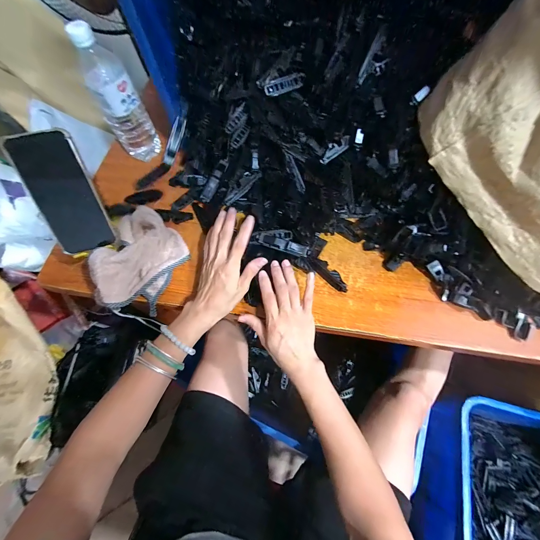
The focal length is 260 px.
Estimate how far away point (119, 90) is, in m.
0.440
